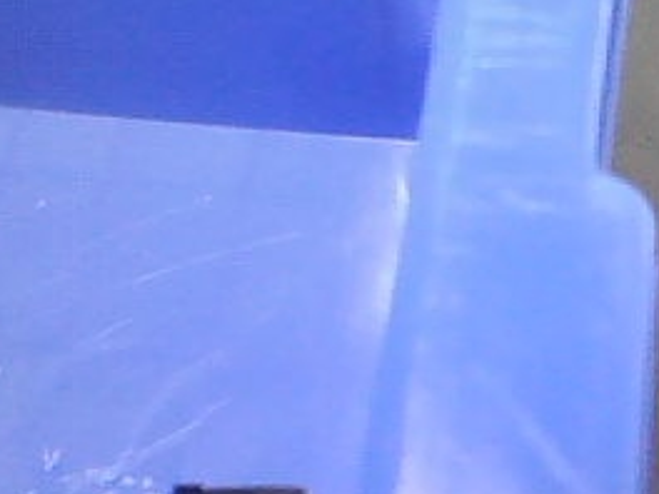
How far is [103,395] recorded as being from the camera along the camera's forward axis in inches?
11.54

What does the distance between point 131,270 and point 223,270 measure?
0.02 m

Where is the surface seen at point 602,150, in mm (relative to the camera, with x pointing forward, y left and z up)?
(120, -27, 9)

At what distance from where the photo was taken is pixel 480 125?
12.1cm

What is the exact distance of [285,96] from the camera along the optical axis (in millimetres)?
307

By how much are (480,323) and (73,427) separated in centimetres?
19.7

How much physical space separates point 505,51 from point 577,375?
38 mm

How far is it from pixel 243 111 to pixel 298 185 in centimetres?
2.4

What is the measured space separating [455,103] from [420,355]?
29mm

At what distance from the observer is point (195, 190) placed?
315 millimetres

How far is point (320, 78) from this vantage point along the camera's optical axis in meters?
0.30

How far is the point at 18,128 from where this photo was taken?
0.33 meters

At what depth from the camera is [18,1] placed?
29.2cm

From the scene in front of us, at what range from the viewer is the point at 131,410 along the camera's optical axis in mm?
290

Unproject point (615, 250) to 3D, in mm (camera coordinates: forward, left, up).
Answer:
(112, -26, 0)

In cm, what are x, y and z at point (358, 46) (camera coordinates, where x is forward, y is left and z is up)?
(28.5, -0.7, 4.6)

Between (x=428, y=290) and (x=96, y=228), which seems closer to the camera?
(x=428, y=290)

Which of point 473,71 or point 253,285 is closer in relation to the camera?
point 473,71

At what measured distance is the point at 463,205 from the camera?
0.12 m

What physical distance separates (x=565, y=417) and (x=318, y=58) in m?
0.20

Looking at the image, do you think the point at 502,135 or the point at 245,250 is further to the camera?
the point at 245,250
